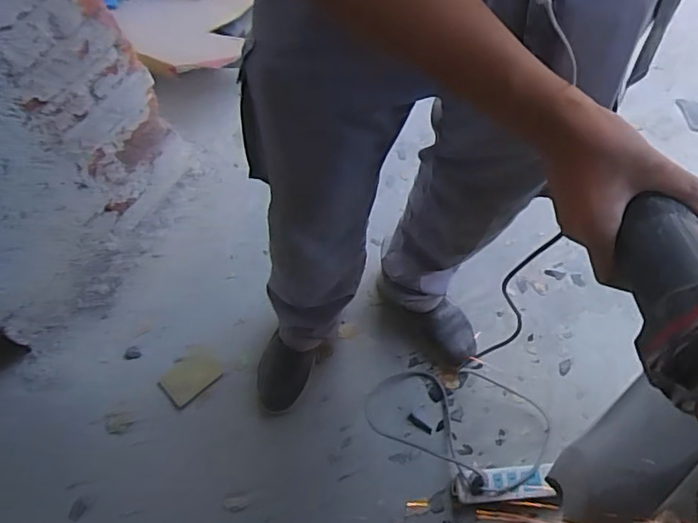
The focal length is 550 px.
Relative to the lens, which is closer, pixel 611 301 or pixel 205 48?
pixel 611 301

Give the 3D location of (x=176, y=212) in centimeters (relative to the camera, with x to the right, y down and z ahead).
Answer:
(-38.3, -10.9, 124.9)

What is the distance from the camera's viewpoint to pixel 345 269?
2.867 feet

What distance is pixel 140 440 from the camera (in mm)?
1048

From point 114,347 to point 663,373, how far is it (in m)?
1.065

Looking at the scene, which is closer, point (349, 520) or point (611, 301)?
point (349, 520)

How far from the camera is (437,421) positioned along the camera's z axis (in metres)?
1.035

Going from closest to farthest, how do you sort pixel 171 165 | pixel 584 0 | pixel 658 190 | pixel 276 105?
pixel 658 190 → pixel 584 0 → pixel 276 105 → pixel 171 165

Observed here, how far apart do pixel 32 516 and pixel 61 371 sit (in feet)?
1.161

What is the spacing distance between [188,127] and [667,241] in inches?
45.41

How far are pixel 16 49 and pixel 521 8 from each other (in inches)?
28.40

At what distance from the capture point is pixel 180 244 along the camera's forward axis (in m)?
1.226

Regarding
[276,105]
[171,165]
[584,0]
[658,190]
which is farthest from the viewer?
[171,165]

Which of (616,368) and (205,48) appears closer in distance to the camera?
(616,368)

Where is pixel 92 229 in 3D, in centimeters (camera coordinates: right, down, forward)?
(-50.8, -6.3, 112.8)

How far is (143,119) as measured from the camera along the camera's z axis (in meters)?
1.090

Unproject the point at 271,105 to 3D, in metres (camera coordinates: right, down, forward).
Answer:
(-0.078, -0.159, 0.566)

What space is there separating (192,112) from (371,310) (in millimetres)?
629

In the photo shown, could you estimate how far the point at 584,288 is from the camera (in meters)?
1.114

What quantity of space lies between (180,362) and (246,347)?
0.129 m

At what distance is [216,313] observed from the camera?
3.785 ft

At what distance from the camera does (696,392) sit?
0.951 ft

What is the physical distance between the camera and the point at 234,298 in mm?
1169
